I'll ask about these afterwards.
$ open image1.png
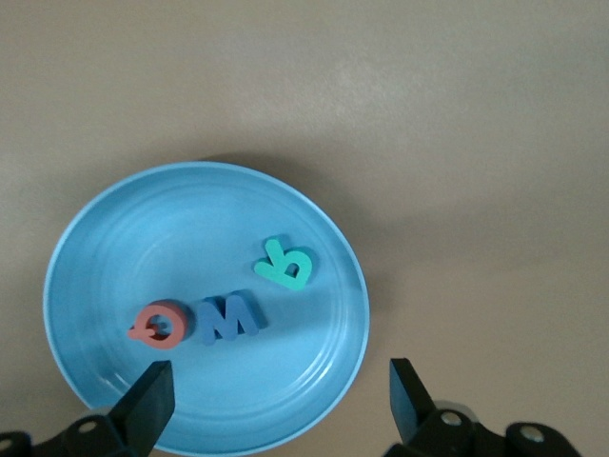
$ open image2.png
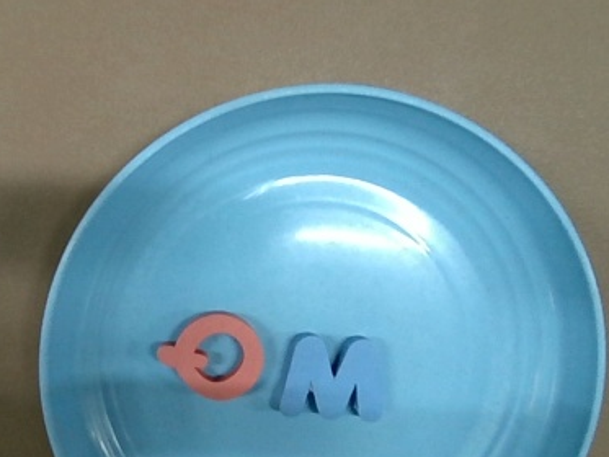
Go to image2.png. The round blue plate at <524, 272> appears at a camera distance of 9.6 inches.
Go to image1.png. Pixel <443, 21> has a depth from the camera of 8.6 inches.
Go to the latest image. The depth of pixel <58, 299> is 8.1 inches.
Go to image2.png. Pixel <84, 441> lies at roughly 8.5 inches from the camera.
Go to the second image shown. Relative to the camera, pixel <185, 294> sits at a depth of 9.2 inches.
